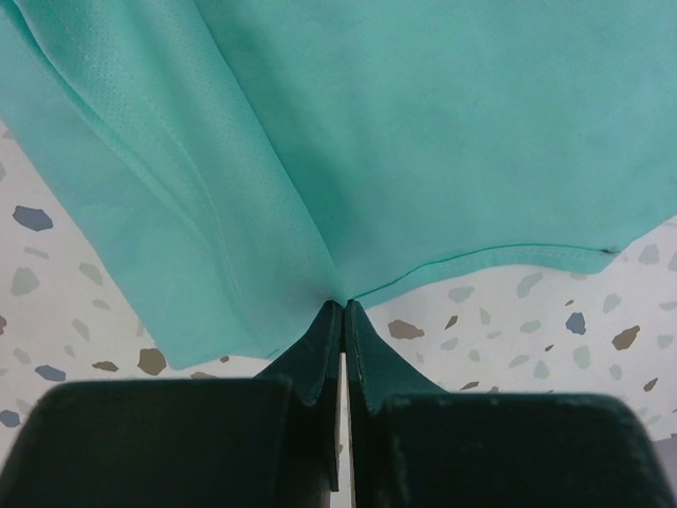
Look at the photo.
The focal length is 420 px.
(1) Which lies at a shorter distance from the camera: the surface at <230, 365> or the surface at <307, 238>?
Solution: the surface at <307, 238>
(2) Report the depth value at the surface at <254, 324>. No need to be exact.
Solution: about 21 centimetres
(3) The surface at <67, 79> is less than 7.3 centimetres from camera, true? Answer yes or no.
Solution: no
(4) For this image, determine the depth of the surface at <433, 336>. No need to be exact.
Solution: about 24 centimetres
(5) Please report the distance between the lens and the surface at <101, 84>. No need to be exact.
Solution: about 15 centimetres
